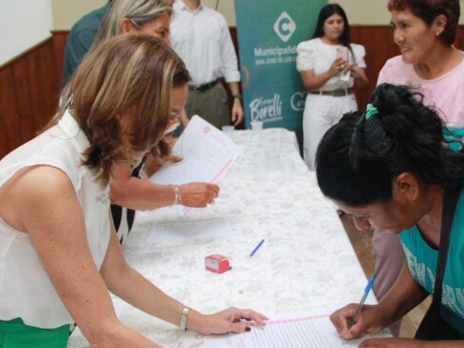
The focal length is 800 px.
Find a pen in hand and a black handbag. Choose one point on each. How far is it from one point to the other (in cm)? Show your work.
Pen in hand: at (361, 301), depth ≈ 169.8 cm
Black handbag: at (434, 310), depth ≈ 166.3 cm
Offset across the image ≈ 14.8 cm
Depth offset = 169.8 − 166.3 = 3.5 cm
Straight-line distance = √(offset across the image² + depth offset²) = √(14.8² + 3.5²) = 15.2 cm
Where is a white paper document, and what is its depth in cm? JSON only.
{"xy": [281, 344], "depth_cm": 166.0}
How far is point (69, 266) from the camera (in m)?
1.451
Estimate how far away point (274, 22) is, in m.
4.707
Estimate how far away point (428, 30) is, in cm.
250.9
